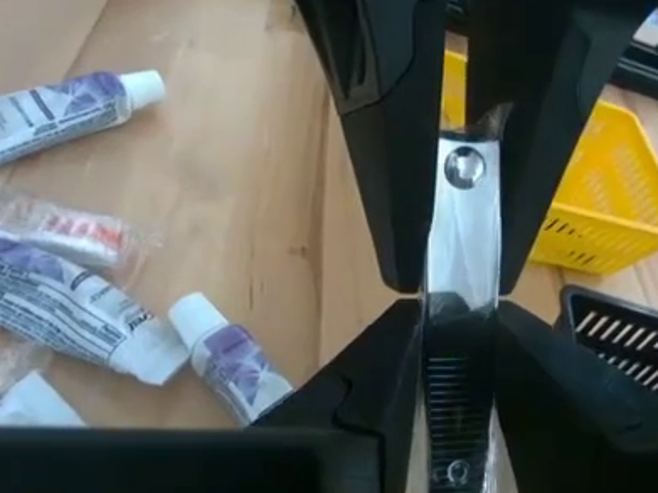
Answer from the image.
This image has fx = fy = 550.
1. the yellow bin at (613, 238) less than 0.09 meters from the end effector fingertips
Nope
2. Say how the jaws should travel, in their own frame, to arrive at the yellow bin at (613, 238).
Right 0.099 meters; down 0.055 meters; forward 0.183 meters
